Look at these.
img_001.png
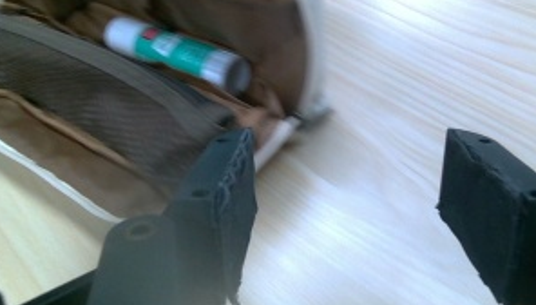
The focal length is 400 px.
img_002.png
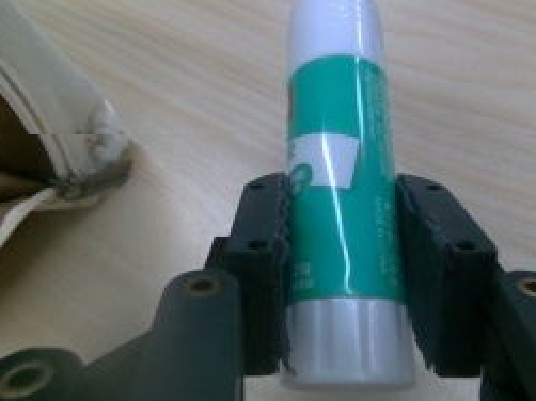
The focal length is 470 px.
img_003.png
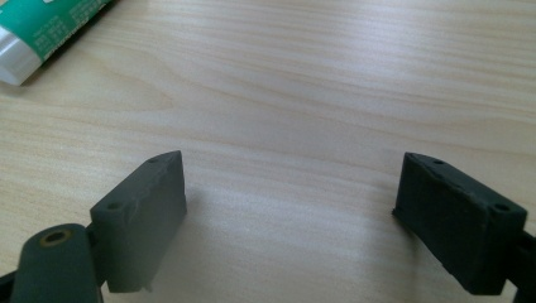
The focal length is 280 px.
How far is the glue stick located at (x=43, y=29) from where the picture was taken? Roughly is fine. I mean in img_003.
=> 0.13 meters.
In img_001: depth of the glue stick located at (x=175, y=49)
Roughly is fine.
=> 0.24 meters.
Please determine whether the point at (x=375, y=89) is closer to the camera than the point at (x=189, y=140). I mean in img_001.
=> No.
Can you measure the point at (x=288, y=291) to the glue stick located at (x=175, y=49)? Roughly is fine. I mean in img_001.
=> 0.15 meters.
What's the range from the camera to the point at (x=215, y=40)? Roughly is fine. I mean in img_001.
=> 0.23 meters.
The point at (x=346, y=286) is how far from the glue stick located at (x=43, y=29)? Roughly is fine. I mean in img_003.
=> 0.17 meters.
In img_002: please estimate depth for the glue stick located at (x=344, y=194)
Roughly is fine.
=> 0.09 meters.
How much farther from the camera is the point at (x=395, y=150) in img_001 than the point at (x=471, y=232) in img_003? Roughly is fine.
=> 0.14 meters.
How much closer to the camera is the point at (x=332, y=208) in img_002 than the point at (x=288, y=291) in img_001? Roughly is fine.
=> 0.08 meters.
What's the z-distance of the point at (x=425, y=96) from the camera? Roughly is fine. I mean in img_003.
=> 0.13 meters.
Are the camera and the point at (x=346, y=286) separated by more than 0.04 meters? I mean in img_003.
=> Yes.
